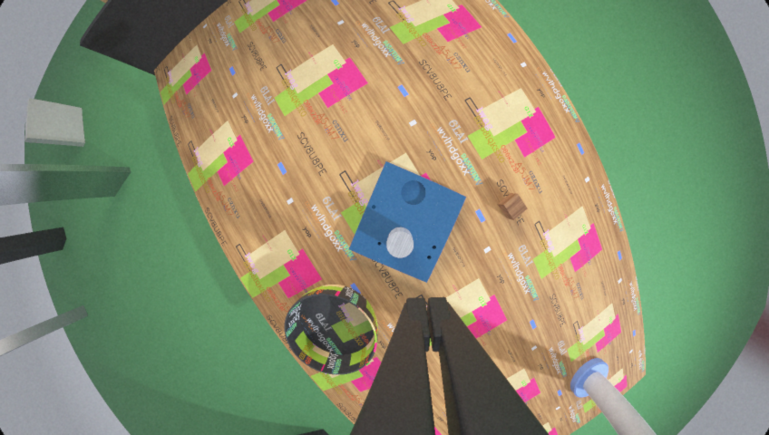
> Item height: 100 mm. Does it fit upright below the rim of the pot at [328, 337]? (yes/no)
No.
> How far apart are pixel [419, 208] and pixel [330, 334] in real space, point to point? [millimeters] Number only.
236
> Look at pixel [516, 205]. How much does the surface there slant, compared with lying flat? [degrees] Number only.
0
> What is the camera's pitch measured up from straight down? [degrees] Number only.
6
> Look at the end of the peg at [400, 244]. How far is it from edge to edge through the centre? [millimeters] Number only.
32
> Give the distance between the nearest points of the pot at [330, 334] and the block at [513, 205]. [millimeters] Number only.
230
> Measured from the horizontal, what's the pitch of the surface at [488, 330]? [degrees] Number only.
0
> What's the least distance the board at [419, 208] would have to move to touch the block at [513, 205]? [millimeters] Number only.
52
